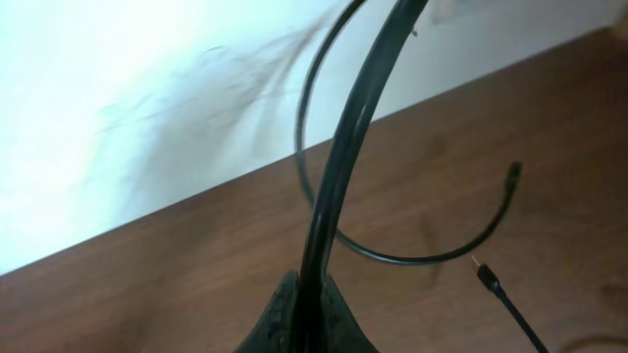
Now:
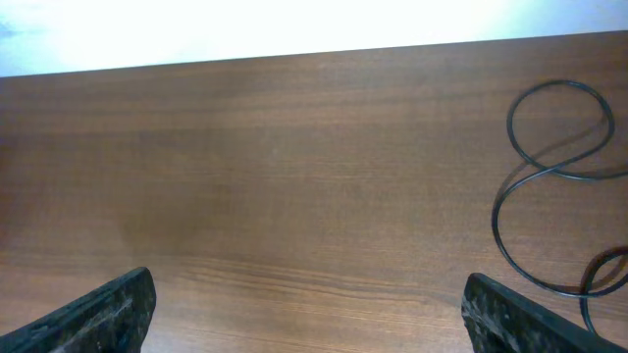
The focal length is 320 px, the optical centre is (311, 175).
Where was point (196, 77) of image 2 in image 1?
[53, 272]
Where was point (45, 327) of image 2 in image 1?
on the gripper
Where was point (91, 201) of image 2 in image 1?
out of view
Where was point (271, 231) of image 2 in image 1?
out of view
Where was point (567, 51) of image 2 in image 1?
[436, 116]
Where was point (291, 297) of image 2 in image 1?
out of view
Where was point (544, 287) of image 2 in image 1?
out of view
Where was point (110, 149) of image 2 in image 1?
out of view
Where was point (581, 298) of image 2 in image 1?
out of view
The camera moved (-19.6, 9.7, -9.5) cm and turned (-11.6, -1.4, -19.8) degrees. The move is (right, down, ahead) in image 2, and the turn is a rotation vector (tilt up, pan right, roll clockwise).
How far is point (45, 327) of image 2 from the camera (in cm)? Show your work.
Same point in image 1: it moves with the camera, so can't triangulate
Depth ~ 6.2 cm
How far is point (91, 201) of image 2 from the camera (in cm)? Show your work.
Same point in image 1: out of view, so can't triangulate
Depth ~ 59.3 cm
